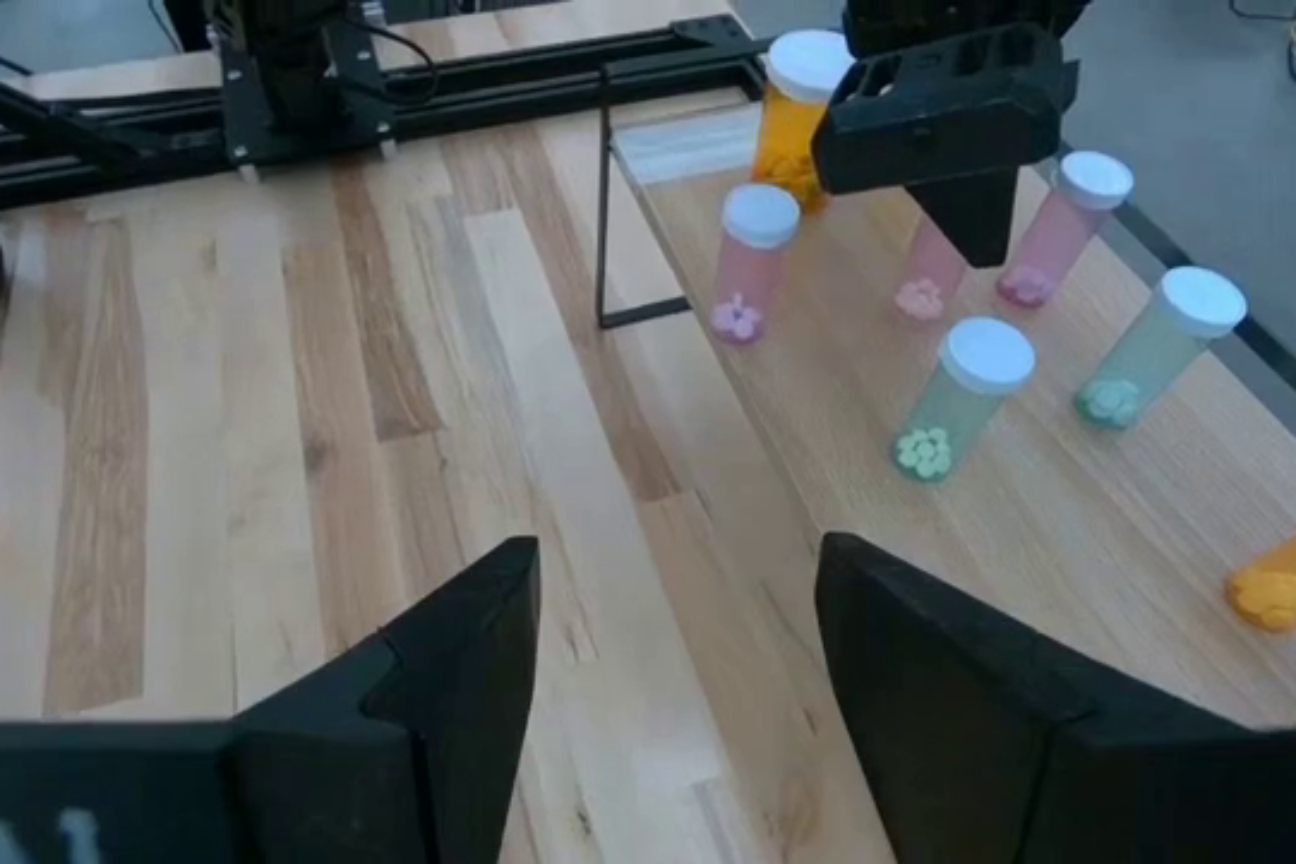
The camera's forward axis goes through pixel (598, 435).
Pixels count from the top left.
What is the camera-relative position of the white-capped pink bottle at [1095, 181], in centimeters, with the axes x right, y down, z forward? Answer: (18.2, -9.6, 29.0)
